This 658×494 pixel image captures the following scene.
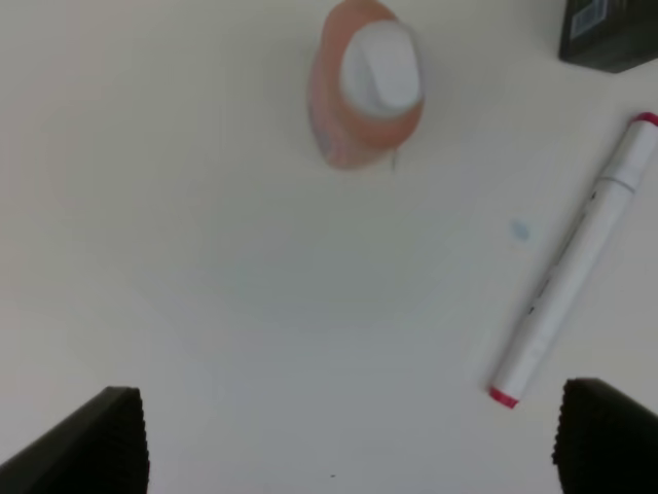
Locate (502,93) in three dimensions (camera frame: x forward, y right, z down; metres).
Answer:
(0.290, 0.080, -0.069)

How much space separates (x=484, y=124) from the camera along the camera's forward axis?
29.0 cm

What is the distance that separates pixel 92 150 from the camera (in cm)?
27.3

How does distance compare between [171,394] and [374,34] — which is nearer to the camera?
[374,34]

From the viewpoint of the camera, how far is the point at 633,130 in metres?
0.296

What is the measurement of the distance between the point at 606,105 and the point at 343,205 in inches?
5.19

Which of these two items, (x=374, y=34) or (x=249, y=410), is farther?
(x=249, y=410)

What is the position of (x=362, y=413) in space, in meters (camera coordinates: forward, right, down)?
(0.293, 0.016, 0.079)

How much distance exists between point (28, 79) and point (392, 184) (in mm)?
164

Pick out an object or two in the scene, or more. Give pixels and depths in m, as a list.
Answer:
- pink bottle [367, 95]: 0.207 m

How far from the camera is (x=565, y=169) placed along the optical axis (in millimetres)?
294

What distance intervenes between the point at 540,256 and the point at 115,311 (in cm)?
19.6

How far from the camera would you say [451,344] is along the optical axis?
0.293 meters

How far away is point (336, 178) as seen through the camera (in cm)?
28.4

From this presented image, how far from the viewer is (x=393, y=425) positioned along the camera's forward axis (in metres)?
0.295

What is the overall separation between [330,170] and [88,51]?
0.380 ft

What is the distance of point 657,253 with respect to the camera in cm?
30.1
